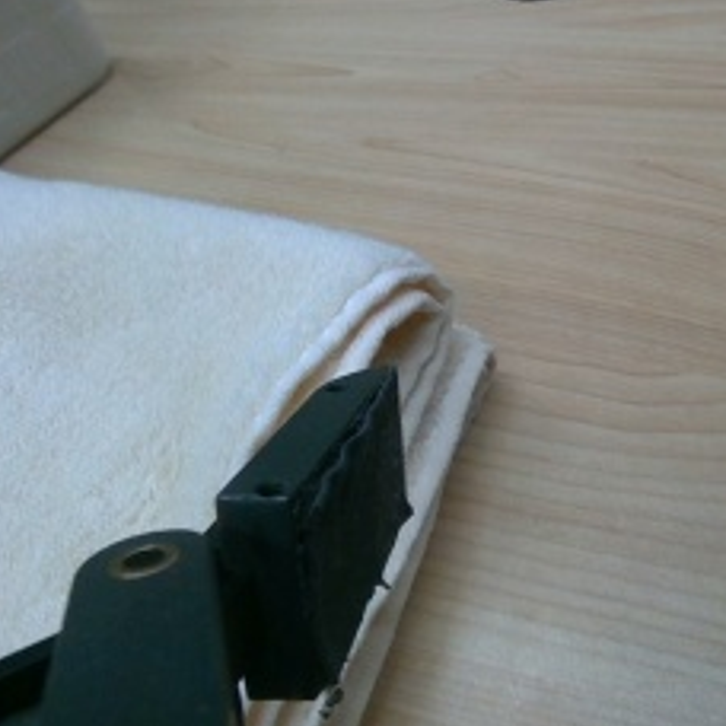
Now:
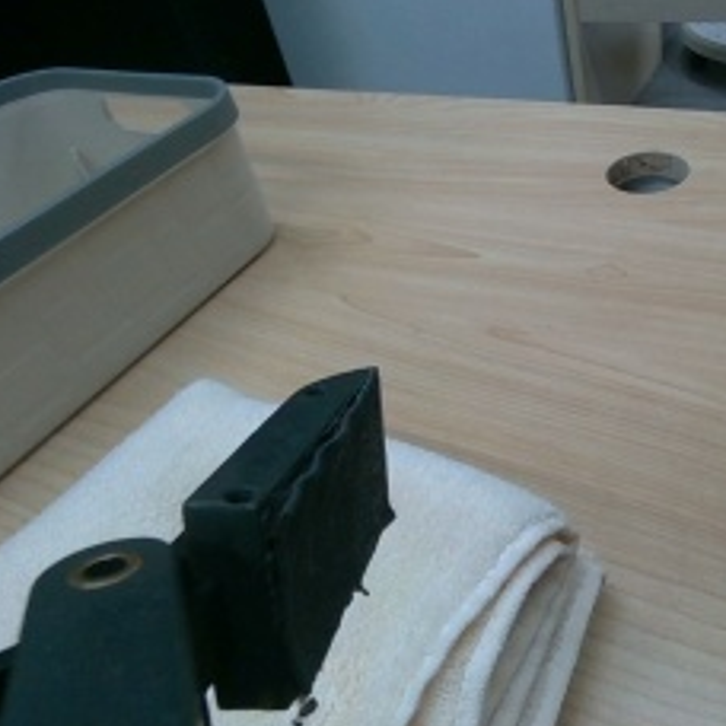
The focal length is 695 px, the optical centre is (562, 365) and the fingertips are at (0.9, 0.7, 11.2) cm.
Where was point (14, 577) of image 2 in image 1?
out of view
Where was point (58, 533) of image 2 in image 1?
out of view
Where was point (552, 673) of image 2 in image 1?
[430, 449]
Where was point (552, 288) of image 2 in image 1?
[435, 96]
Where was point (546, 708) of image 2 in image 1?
[422, 486]
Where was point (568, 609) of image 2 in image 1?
[447, 382]
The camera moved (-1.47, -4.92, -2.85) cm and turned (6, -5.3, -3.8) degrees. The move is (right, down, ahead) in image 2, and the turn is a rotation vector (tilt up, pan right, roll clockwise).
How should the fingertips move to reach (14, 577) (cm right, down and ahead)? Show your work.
Match in image 1: out of view, so can't triangulate
Depth ≈ 18.9 cm
Right of the camera ≈ -15.1 cm
Down from the camera ≈ 5.9 cm
Offset = (right, down, depth) − fingertips = (-15.1, 5.9, 18.9) − (0.9, 0.7, 11.2) = (-16.0, 5.2, 7.7) cm
Is that point where the fingertips would close? no
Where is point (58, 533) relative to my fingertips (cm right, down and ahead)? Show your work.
Match in image 1: out of view, so can't triangulate
Depth ≈ 19.8 cm
Right of the camera = (x − centre x) × depth ÷ focal length = (58 − 562) × 19.8 ÷ 695 = -14.4 cm
Down from the camera = (y − centre y) × depth ÷ focal length = (533 − 365) × 19.8 ÷ 695 = 4.8 cm
Offset = (right, down, depth) − fingertips = (-14.4, 4.8, 19.8) − (0.9, 0.7, 11.2) = (-15.3, 4.1, 8.6) cm
Is that point where the fingertips would close? no
